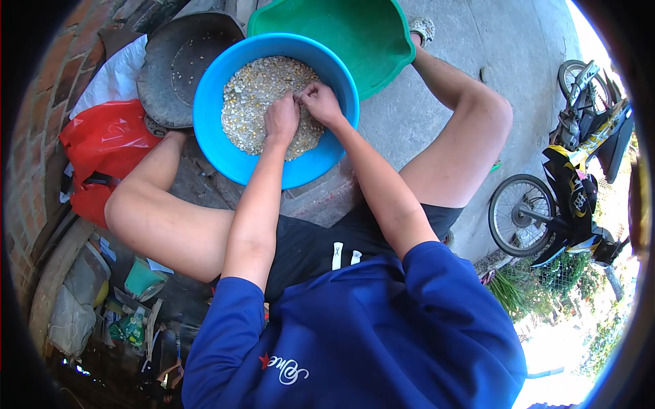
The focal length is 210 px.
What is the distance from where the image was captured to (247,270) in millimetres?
266

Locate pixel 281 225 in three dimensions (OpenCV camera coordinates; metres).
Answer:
(-0.089, 0.033, 0.418)

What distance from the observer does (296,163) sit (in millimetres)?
580

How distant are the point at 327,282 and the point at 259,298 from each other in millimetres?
115

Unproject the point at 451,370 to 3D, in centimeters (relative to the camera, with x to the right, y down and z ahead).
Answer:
(11.9, 15.1, 12.4)

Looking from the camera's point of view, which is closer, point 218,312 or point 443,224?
point 218,312

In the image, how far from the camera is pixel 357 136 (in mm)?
396

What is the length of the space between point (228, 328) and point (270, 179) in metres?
0.26

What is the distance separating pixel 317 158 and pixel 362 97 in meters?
0.24

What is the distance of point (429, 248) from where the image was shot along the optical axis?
0.25m

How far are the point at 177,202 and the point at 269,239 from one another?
0.19 m

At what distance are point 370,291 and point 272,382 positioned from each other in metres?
0.19

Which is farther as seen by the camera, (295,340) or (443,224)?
(443,224)

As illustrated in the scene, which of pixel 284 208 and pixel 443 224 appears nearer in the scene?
pixel 443 224

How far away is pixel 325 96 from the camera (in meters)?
0.44

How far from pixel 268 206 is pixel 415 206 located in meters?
0.24

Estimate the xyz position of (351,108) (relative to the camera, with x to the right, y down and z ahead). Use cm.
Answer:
(6.1, -23.5, 44.3)

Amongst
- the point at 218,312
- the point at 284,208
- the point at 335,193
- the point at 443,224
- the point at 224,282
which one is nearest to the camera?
the point at 218,312

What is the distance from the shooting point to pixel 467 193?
1.080 feet

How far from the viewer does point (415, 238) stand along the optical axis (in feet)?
0.89

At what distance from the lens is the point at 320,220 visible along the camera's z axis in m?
0.50

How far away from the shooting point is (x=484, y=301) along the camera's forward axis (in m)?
0.16

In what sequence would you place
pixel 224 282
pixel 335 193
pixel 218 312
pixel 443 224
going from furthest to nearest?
1. pixel 335 193
2. pixel 443 224
3. pixel 224 282
4. pixel 218 312
